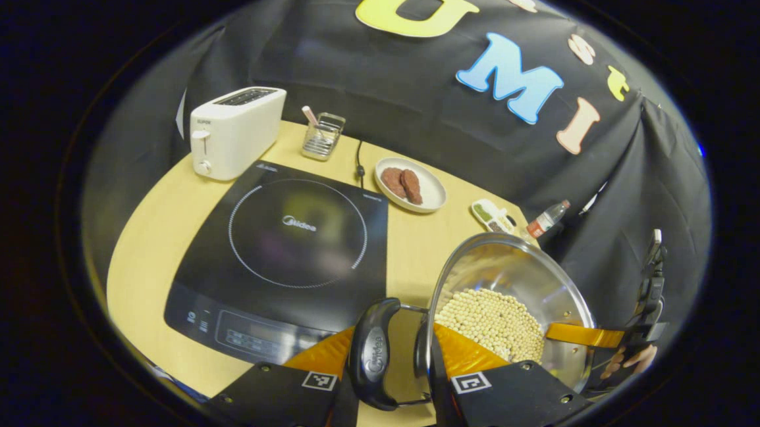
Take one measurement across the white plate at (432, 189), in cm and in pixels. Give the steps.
Real span ≈ 21.5 cm
Edge pixels: (375, 168), (445, 203)
Apparent span = sqrt((445 - 375)^2 + (203 - 168)^2) = 78 px
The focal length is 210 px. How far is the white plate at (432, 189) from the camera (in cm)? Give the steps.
Distance from the camera = focal length * real span / apparent span = 210 * 21.5 / 78 = 57.9 cm
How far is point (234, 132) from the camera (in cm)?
24.2
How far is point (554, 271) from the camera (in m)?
0.231
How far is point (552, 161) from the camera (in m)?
0.712
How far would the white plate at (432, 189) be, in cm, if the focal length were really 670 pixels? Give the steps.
Distance from the camera = focal length * real span / apparent span = 670 * 21.5 / 78 = 184.7 cm
